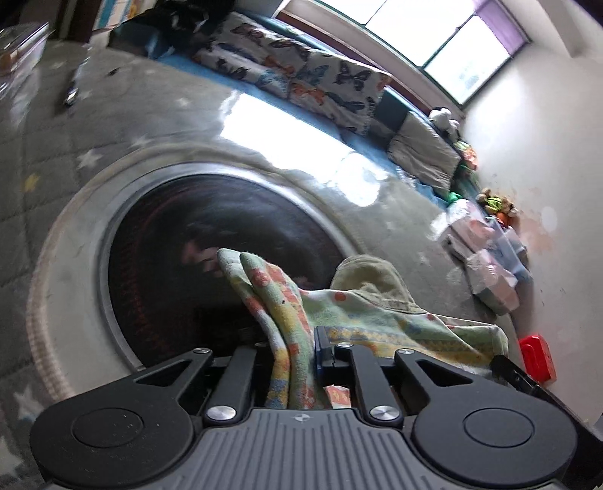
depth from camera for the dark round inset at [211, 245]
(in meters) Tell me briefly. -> Roughly 0.22 m from the viewpoint.
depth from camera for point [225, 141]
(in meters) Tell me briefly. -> Roughly 0.30 m from the viewpoint.
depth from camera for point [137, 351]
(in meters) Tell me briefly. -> Roughly 0.14 m from the viewpoint.
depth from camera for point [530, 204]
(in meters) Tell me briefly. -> Roughly 1.53 m from the viewpoint.
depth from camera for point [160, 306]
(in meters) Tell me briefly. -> Roughly 0.17 m from the viewpoint.
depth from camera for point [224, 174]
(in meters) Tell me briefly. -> Roughly 0.27 m from the viewpoint.
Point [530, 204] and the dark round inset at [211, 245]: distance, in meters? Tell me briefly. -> Around 2.24 m, point to point.
